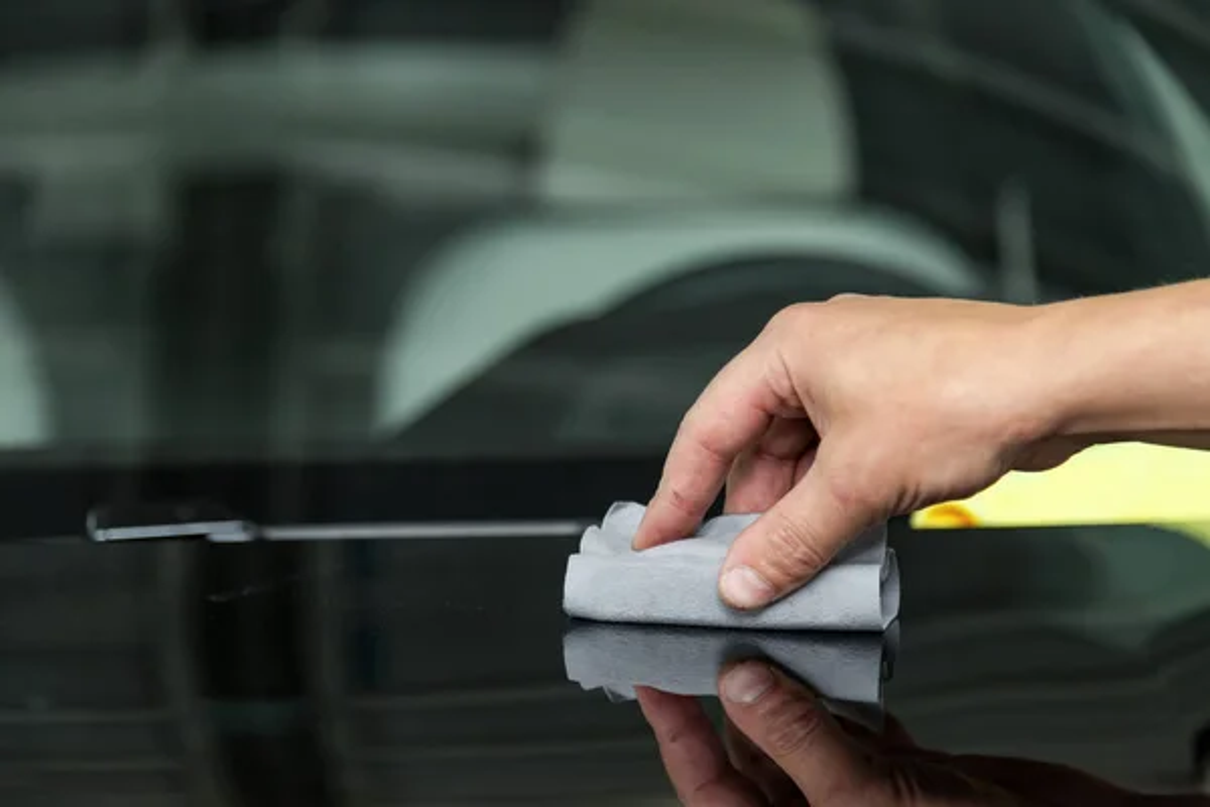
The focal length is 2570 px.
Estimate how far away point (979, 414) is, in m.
0.79
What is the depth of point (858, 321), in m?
0.82
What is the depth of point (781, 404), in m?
0.86
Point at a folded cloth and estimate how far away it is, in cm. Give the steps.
Position in the image: (696, 580)
Opposite edges: (567, 571), (898, 592)
Apparent size = √((898 − 567)² + (592 − 571)²) = 332 px
Actual size ≈ 11.0 cm
Distance from the camera = focal length × actual size ÷ apparent size = 2570 × 11.0 ÷ 332 = 85.2 cm
